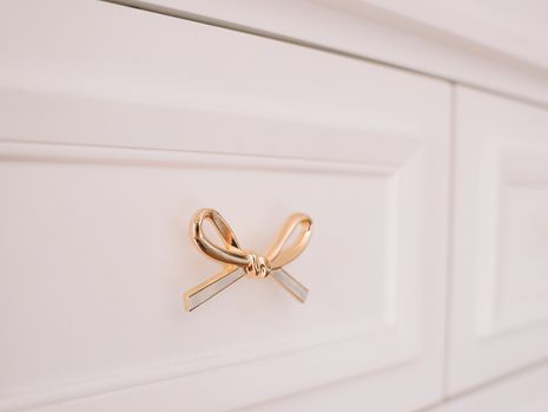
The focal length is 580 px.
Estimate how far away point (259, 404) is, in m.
0.258
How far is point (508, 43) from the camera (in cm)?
32.6
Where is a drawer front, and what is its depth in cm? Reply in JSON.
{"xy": [537, 234], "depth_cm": 38.7}
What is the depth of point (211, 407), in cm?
24.0
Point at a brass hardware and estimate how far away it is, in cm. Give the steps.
Pixel: (245, 256)
Edge pixels: (184, 293), (305, 247)
Size in the image = √((305 − 184)² + (293 − 247)²) = 129 px
Actual size ≈ 5.1 cm
Distance = focal length × actual size ÷ size in the image = 580 × 5.1 ÷ 129 = 22.9 cm
